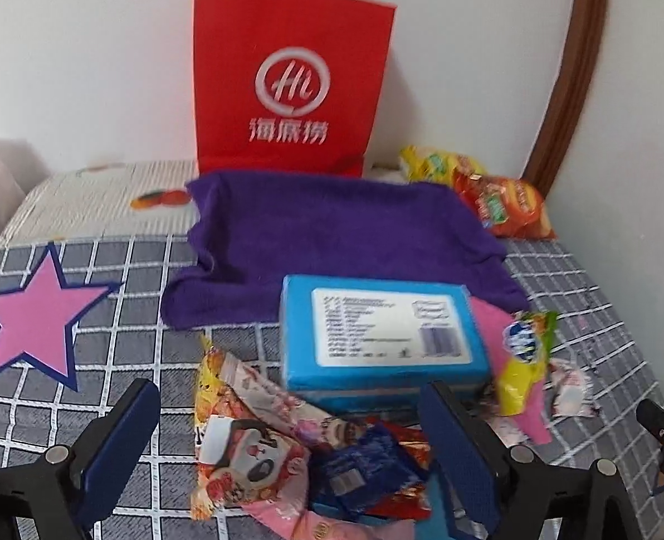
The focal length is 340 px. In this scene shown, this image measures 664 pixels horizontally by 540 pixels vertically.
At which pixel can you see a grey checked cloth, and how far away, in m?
[117,348], 0.234 m

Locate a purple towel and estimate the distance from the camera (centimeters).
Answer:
(334, 230), 39.5 centimeters

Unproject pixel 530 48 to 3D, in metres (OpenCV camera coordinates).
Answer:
(0.399, -0.428, 0.475)

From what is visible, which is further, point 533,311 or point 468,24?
point 468,24

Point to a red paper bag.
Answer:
(289, 80)

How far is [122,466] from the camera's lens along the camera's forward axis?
0.219 feet

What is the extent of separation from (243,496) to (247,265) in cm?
22.6

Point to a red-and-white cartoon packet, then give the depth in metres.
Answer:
[250,465], 0.147 metres

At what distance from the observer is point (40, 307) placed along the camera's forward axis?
238 mm

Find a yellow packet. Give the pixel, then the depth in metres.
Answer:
(521,364), 0.219 metres

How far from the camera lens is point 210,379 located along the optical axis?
186 millimetres

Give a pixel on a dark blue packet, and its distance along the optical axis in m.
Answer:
[359, 470], 0.181 m

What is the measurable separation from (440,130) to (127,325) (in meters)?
0.58

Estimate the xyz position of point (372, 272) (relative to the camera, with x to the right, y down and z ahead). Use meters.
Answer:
(0.042, 0.003, 0.354)

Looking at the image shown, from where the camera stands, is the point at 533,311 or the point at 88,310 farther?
the point at 533,311

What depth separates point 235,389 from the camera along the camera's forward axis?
179 millimetres

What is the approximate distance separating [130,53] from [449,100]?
0.52 m

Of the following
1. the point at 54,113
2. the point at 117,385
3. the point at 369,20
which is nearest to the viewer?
the point at 117,385

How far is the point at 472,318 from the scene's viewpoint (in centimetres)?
25.5

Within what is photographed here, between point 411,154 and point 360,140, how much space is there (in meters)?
0.14

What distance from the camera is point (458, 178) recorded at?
48.4 centimetres

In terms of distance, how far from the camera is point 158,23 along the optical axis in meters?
0.33

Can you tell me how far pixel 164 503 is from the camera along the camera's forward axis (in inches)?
6.27
